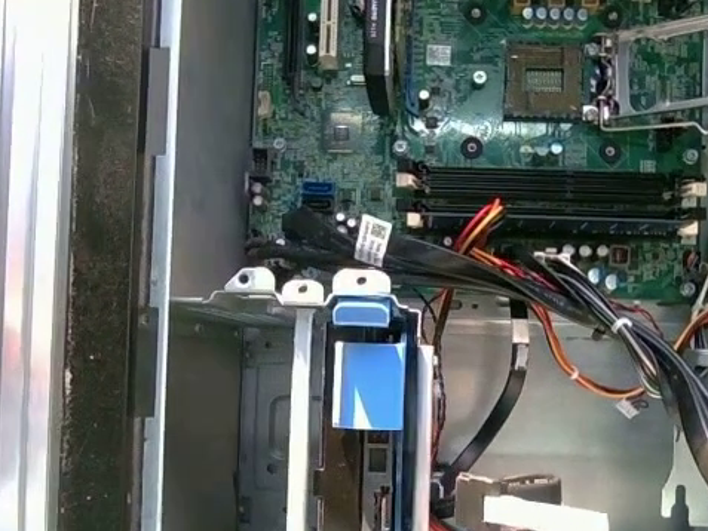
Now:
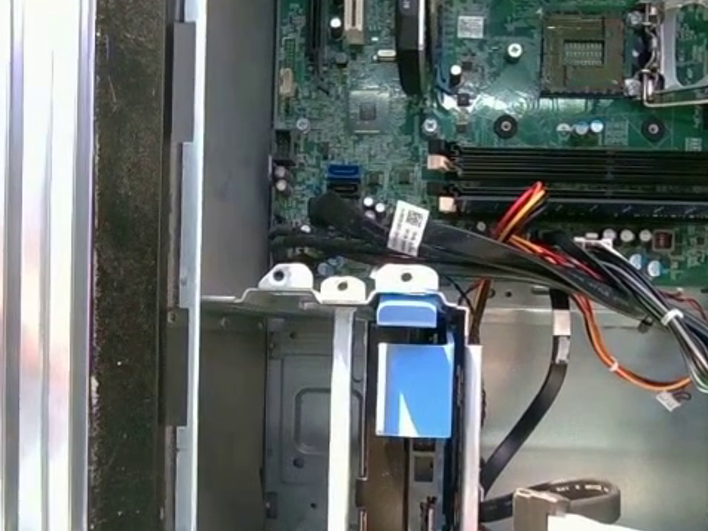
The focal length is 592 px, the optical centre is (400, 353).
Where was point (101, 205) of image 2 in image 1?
[79, 211]
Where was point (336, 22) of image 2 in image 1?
[311, 49]
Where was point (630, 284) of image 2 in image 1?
[583, 294]
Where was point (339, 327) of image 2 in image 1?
[299, 327]
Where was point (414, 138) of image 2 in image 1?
[385, 158]
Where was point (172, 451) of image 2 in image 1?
[140, 441]
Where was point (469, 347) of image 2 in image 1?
[421, 347]
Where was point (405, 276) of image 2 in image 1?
[361, 280]
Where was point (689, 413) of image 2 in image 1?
[647, 420]
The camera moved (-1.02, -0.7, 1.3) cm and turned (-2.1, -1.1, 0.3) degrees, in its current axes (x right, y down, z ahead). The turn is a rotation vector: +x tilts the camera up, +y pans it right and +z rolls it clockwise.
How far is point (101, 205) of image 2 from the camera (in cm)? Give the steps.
Match in image 1: (79, 211)
Lens distortion: small
Corrected for the turn = (79, 211) rotated by (2.1, 1.1, -0.3) degrees = (90, 191)
Parallax in y = 191 - 205 = -14 px
Pixels from centre = 191 - 353 = -162 px
Depth = (focal length × move down - pixels from centre × move ahead) / parallax = (592 × (-0.7) - (-162) × 1.3) / (-14) = (-414.4 - (-210.6)) / (-14) = -203.8 / (-14) = 14.6 cm
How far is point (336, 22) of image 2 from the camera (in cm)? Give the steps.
Match in image 1: (311, 49)
Lens distortion: small
Corrected for the turn = (311, 49) rotated by (2.1, 1.1, -0.3) degrees = (319, 22)
Parallax in x = 319 - 336 = -17 px
Pixels from centre = 319 - 400 = -81 px
Depth = (focal length × move right - pixels from centre × move ahead) / parallax = (592 × (-1.02) - (-81) × 1.3) / (-17) = (-603.84 - (-105.3)) / (-17) = -498.54 / (-17) = 29.3 cm
